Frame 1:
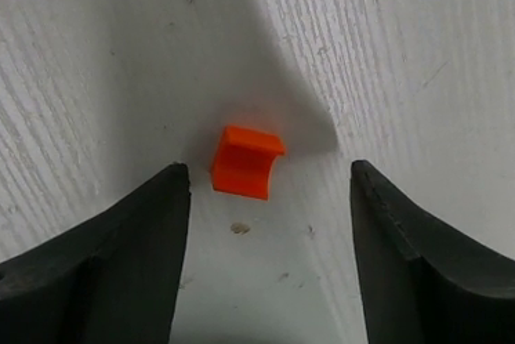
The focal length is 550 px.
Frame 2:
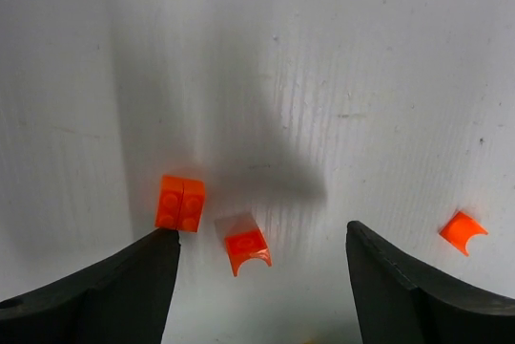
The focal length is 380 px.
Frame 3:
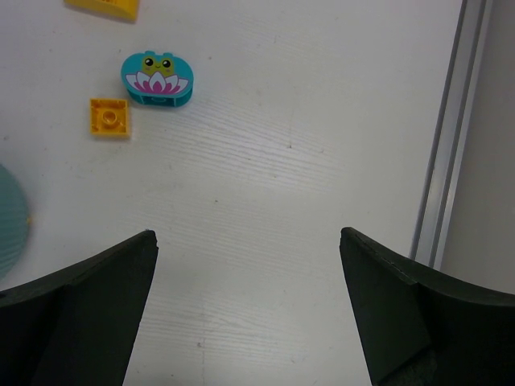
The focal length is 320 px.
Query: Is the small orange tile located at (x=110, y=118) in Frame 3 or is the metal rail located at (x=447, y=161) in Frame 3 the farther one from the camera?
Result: The metal rail sits farther back.
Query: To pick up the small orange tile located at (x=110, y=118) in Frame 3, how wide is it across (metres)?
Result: It measures about 0.035 metres.
